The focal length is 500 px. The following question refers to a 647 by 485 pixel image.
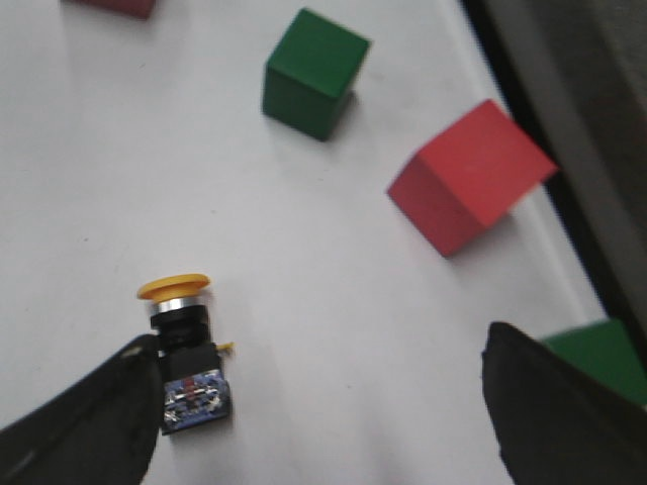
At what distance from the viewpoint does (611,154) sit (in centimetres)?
28.0

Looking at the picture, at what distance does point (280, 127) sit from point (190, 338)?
0.490ft

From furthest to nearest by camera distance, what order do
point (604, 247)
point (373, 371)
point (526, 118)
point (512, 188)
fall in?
point (526, 118)
point (604, 247)
point (373, 371)
point (512, 188)

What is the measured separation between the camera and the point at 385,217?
1.045 ft

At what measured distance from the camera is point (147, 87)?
320 mm

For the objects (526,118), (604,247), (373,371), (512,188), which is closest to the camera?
(512,188)

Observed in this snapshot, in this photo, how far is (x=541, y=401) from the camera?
8.9cm

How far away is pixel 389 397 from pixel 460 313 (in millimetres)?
67

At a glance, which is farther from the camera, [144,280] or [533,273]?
[533,273]

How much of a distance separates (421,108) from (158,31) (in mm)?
184

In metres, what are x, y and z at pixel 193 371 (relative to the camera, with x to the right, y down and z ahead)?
(-0.062, 0.069, 0.244)

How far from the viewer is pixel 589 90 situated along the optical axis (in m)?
0.28

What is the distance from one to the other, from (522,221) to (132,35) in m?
0.28

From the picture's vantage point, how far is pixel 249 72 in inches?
13.19

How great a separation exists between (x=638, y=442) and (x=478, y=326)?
245mm

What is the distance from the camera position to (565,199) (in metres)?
0.34

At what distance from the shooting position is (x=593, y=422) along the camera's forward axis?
2.90 inches

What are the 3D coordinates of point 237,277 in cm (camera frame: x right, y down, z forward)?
(-4.9, 2.7, 29.3)

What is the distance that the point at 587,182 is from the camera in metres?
0.31

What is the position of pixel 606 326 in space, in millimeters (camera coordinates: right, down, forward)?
(150, 51, 265)

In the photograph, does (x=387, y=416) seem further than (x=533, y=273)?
No

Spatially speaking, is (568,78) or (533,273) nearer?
(568,78)

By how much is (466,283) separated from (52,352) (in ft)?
0.79
